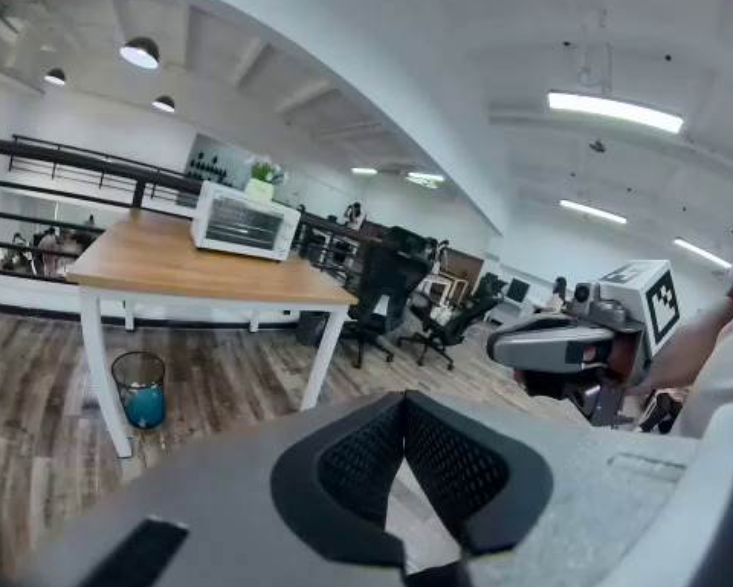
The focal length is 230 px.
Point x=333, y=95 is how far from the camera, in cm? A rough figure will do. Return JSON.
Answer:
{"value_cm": 379}
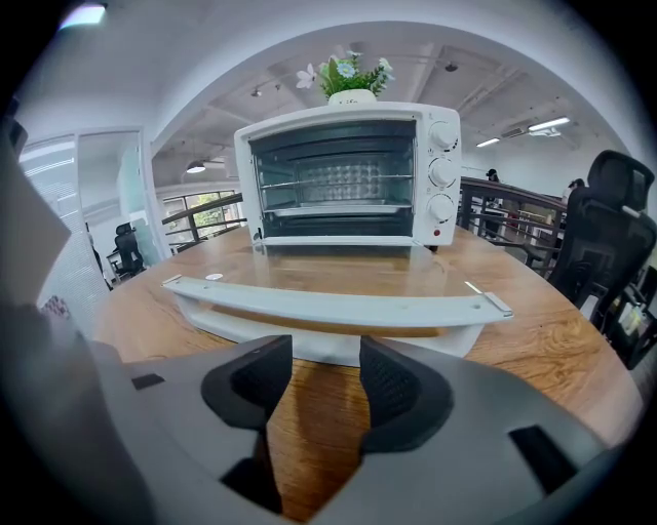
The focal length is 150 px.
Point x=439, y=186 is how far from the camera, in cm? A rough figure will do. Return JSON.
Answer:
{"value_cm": 22}
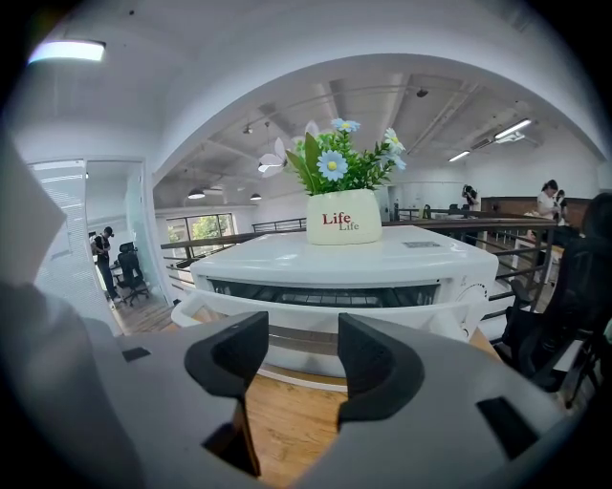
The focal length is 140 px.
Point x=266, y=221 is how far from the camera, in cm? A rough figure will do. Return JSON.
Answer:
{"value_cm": 557}
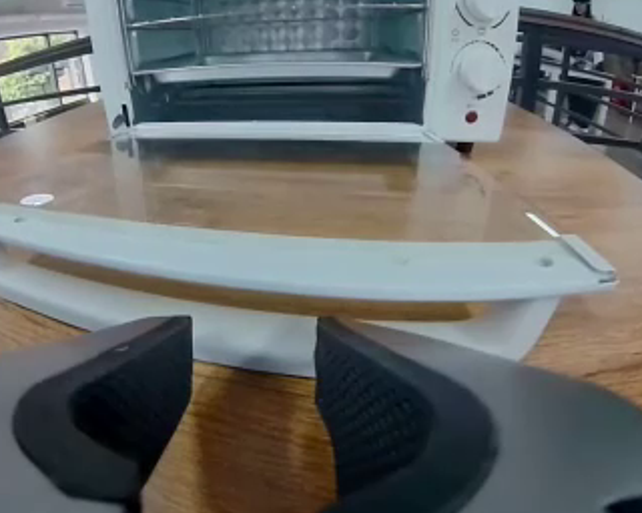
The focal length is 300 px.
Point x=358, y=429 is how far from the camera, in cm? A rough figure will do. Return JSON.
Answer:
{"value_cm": 10}
